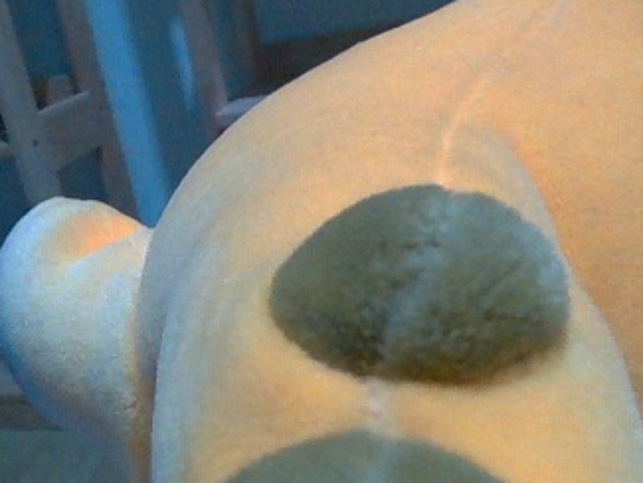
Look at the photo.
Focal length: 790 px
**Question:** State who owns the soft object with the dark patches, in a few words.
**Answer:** Can't tell from the photo.

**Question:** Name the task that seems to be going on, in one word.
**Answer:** Inspecting

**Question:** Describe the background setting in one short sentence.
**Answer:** The background is a dim, bluish indoor area with some pale upright bars or posts at the upper left.

**Question:** I'd like the distance from the camera to the yellow-orange plush toy located at [497, 365].
**Answer:** 0.066 meters

